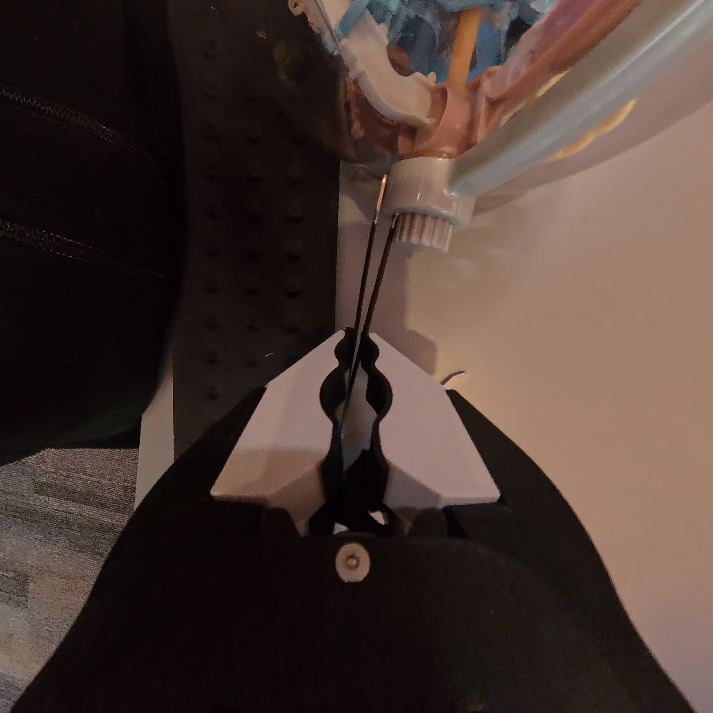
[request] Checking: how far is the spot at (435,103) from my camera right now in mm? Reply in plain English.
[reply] The spot at (435,103) has a depth from the camera of 86 millimetres.
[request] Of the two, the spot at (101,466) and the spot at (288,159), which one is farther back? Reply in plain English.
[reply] Between the spot at (101,466) and the spot at (288,159), the one lying at greater depth is the spot at (101,466).
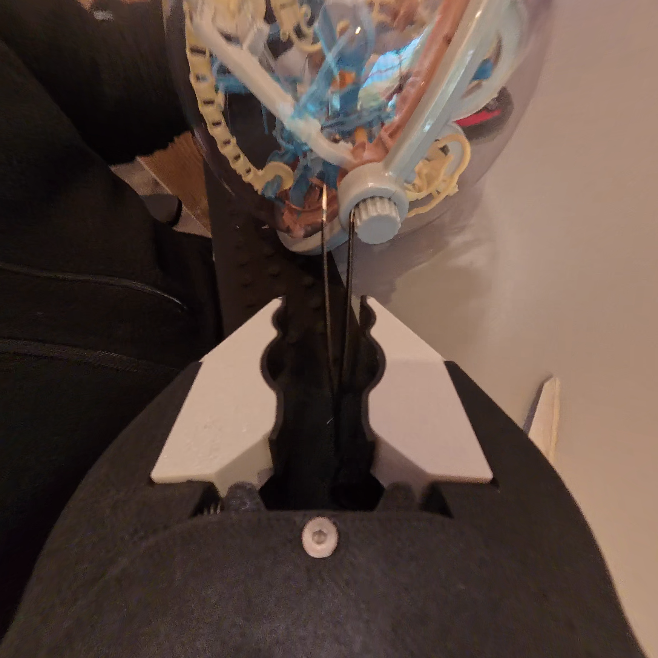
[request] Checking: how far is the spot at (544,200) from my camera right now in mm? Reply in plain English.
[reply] The spot at (544,200) has a depth from the camera of 221 millimetres.
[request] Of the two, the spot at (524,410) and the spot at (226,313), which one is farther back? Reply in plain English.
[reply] Between the spot at (524,410) and the spot at (226,313), the one lying at greater depth is the spot at (226,313).
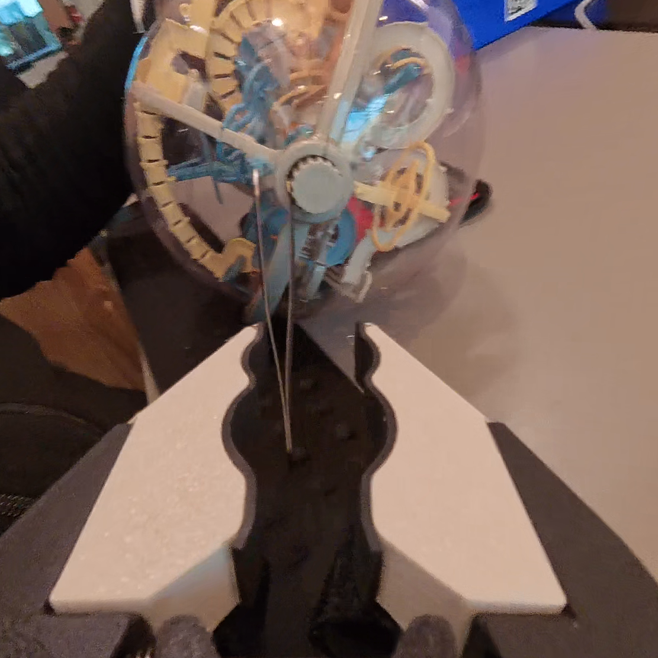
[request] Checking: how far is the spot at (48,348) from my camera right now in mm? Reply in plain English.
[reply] The spot at (48,348) has a depth from the camera of 808 millimetres.
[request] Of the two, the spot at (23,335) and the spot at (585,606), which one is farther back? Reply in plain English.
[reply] Between the spot at (23,335) and the spot at (585,606), the one lying at greater depth is the spot at (23,335).
